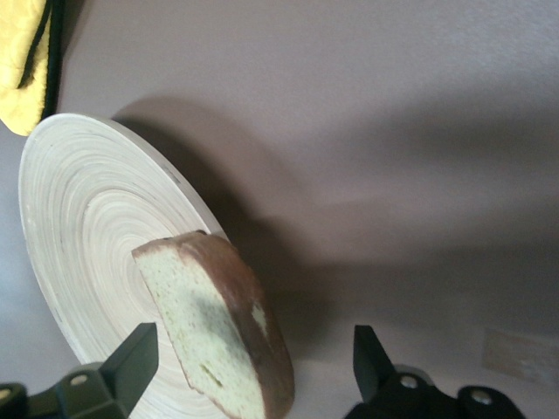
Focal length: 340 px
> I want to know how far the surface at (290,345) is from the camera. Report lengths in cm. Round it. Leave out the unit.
23
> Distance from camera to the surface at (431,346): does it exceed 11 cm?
Yes.
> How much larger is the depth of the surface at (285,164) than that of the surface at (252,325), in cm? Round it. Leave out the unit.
4
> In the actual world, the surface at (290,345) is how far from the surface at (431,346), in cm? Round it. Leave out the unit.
9
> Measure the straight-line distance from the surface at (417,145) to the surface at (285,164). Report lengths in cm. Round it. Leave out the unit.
7
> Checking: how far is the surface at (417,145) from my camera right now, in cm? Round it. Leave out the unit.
15
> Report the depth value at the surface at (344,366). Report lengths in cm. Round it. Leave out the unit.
21
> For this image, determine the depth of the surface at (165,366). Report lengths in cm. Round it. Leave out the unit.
30
